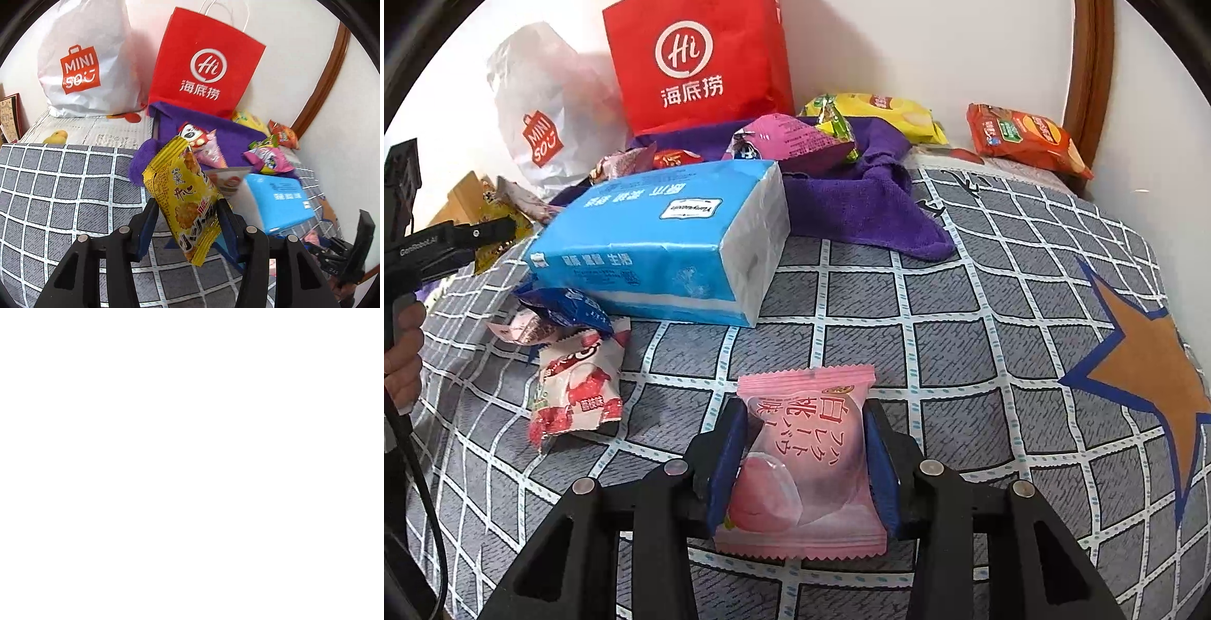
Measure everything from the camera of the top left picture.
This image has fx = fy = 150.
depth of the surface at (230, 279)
12.7 centimeters
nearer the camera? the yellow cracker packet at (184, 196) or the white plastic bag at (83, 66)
the yellow cracker packet
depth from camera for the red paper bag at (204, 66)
26.9 centimeters
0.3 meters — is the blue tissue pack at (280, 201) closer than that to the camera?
yes
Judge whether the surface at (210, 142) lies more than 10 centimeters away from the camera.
yes
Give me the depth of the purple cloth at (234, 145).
34.1 centimeters
